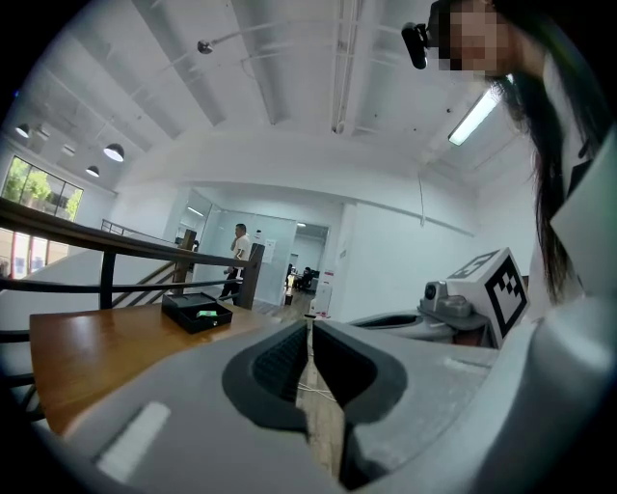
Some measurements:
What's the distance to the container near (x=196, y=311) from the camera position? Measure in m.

0.537 m

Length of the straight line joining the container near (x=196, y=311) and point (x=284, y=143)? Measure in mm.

2571 mm

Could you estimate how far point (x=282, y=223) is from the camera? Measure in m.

3.800 m

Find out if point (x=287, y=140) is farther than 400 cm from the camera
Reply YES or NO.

NO

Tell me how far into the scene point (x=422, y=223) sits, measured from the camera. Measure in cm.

182.1 cm

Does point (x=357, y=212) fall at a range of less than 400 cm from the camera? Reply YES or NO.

YES

